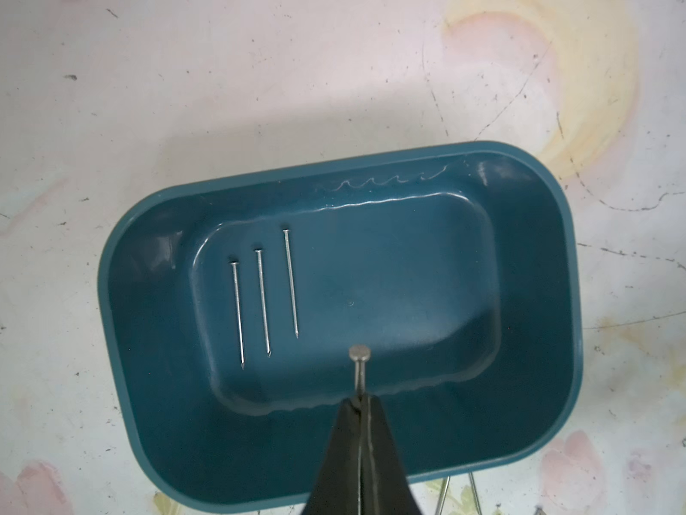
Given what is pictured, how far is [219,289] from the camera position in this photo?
21.2 cm

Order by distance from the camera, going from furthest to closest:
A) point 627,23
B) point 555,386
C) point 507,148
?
1. point 627,23
2. point 555,386
3. point 507,148

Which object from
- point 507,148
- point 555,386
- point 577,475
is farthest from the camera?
point 577,475

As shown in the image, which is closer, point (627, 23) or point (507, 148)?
point (507, 148)

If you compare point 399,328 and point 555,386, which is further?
point 399,328

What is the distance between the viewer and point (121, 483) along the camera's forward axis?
0.233m

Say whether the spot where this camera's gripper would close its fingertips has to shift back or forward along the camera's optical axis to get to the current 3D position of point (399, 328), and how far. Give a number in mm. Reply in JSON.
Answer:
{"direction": "forward", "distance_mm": 119}

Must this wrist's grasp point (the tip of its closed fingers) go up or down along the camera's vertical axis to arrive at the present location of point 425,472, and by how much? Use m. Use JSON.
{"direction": "down", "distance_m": 0.065}

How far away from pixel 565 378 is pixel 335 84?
22.5cm

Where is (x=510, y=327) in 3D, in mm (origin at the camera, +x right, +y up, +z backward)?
(123, -48, -204)

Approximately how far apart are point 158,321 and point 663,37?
1.276 ft

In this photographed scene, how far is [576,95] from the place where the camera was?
0.642 ft

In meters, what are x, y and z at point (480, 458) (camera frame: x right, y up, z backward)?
(0.079, -0.108, -0.163)

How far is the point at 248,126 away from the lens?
0.673 ft

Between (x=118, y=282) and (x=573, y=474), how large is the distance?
34.4 cm

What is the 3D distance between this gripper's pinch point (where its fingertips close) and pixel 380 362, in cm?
12.7

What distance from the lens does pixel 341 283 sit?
0.696 feet

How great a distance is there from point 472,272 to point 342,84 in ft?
0.517

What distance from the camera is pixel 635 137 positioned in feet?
0.647

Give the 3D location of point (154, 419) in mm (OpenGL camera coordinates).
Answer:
(-104, -84, -168)

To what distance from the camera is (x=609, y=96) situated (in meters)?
0.195

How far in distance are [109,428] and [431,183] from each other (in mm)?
291

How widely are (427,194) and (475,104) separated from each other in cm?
6.9

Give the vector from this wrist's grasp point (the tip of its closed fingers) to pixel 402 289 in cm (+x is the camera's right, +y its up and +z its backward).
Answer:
(3.9, 2.6, -11.6)

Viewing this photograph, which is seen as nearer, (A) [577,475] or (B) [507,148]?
(B) [507,148]

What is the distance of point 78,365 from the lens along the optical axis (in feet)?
0.738

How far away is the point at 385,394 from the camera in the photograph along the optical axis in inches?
8.60
